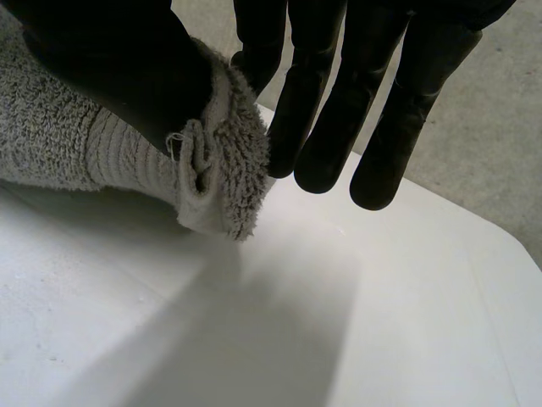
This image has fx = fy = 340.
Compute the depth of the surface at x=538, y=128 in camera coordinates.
0.537m
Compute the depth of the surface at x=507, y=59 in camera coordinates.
0.524m
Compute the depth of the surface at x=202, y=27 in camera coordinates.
0.694m
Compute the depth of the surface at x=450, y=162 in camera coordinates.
0.600m
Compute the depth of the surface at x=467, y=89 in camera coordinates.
0.556m
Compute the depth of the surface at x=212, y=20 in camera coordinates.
0.681m
